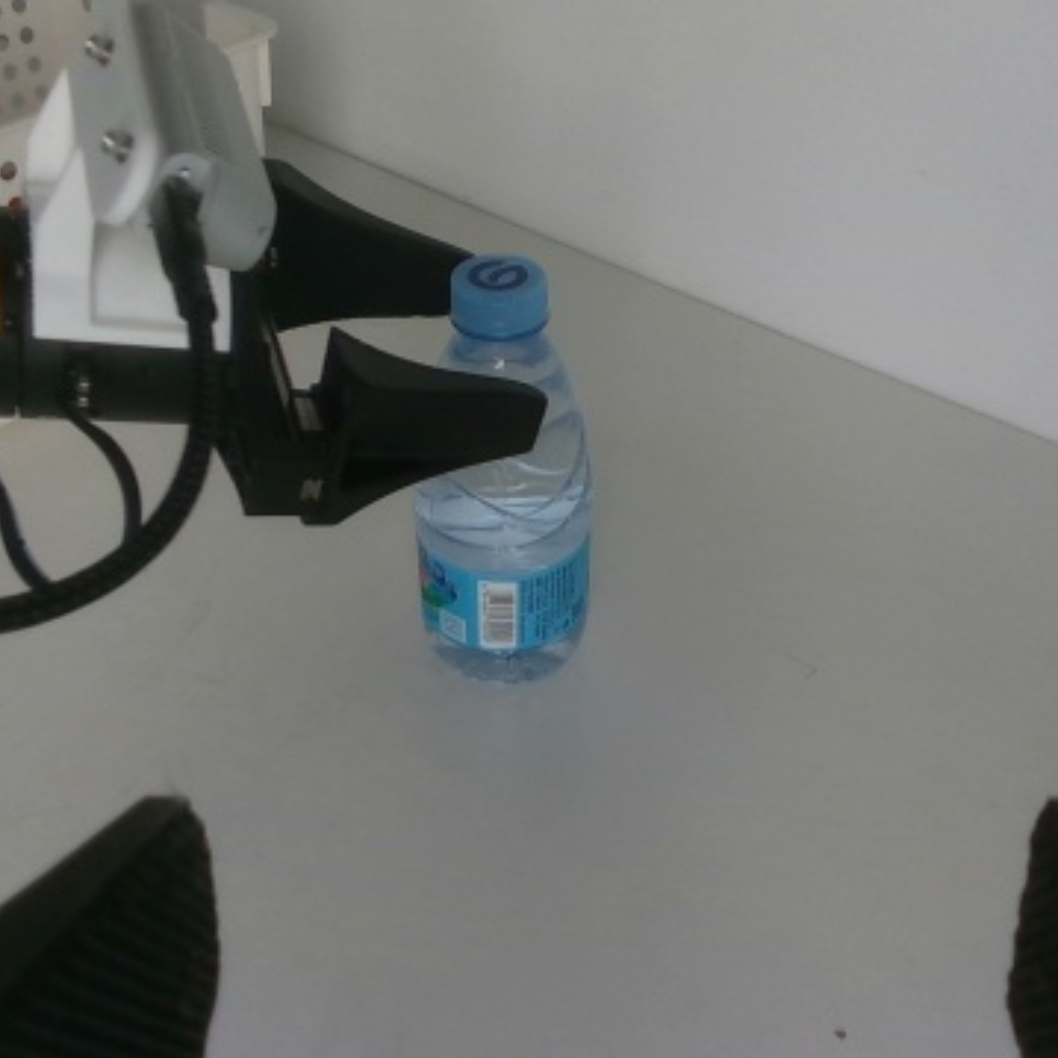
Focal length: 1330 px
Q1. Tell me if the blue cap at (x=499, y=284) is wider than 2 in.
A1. No

